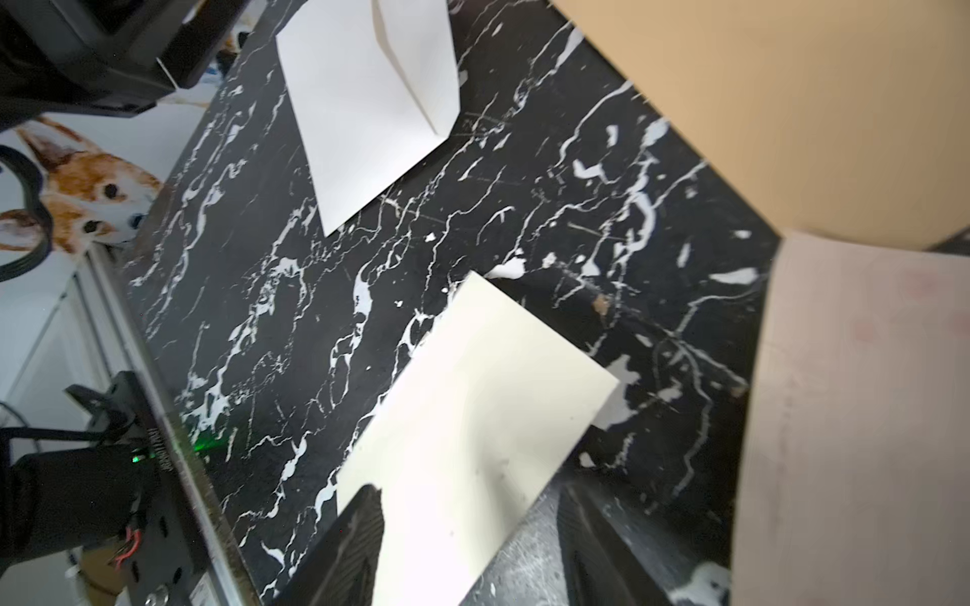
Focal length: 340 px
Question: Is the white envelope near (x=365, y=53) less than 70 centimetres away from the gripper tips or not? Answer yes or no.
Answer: Yes

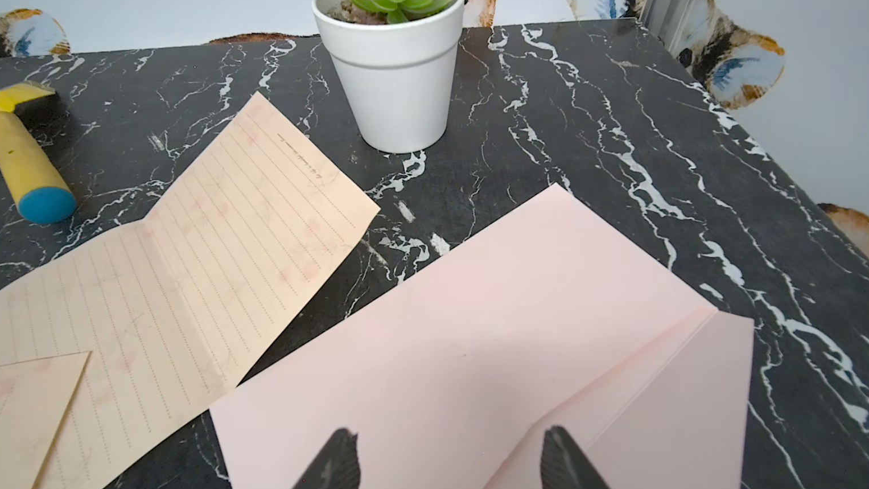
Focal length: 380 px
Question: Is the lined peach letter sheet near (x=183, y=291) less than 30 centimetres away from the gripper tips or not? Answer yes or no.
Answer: Yes

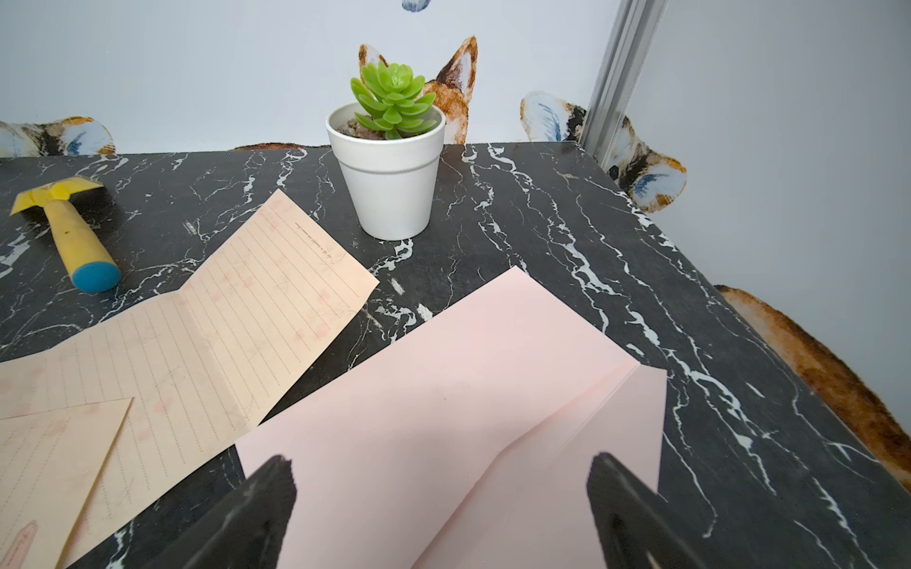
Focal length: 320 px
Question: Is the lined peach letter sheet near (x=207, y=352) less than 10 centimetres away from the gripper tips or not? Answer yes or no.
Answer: No

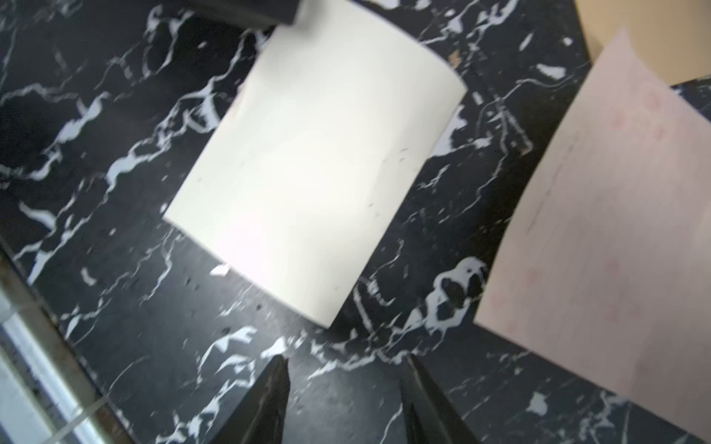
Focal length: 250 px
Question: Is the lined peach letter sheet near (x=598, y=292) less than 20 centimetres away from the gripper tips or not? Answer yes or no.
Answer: Yes

